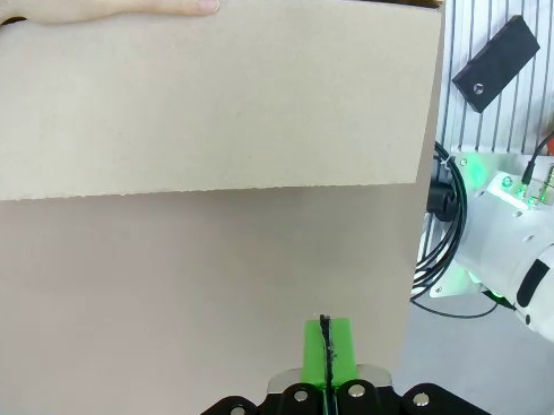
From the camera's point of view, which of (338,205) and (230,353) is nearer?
(338,205)

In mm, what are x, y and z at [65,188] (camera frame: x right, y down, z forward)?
(-151, -15, 264)

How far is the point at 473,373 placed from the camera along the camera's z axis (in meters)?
0.850

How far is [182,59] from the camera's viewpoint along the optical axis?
0.227 metres

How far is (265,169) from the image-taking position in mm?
269

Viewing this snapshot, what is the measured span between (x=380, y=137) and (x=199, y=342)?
11.87 inches

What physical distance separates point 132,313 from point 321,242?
0.699 ft

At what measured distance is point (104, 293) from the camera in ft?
1.294

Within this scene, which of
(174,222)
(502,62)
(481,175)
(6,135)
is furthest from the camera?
(481,175)

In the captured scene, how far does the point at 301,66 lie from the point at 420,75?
0.077m

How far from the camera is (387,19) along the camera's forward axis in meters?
0.222

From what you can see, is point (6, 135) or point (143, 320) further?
point (143, 320)

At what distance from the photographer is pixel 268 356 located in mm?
451

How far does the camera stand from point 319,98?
0.247 meters

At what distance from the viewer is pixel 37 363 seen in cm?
42.2

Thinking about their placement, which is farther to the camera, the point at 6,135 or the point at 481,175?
the point at 481,175

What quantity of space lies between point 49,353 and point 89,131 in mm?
320

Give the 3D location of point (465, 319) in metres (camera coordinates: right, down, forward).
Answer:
(0.378, 0.222, 0.740)

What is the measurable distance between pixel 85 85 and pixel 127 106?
0.031 meters

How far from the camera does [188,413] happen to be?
1.568 ft

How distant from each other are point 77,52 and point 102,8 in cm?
3.5

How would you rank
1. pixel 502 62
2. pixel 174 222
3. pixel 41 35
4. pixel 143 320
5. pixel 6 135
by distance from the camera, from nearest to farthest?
pixel 41 35
pixel 6 135
pixel 174 222
pixel 143 320
pixel 502 62

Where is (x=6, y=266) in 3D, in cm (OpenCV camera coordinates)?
(-29.0, 5.9, 36.8)
